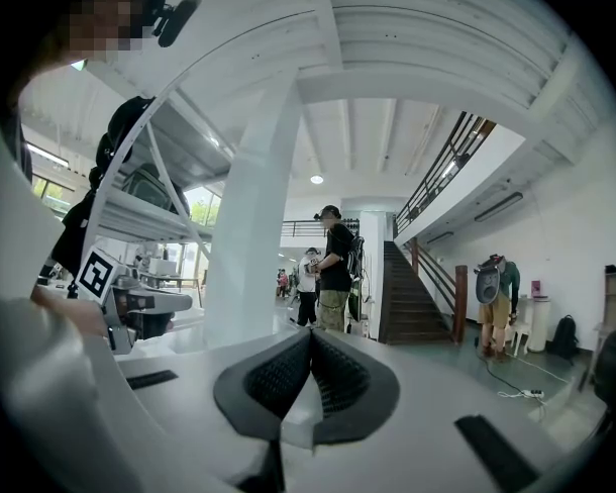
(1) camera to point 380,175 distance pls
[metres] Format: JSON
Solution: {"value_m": 6.04}
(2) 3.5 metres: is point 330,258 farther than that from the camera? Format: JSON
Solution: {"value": false}
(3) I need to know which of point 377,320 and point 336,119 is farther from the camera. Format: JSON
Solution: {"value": "point 336,119"}
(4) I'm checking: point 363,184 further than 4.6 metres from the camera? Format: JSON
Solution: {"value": true}
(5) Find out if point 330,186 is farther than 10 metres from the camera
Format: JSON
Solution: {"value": false}
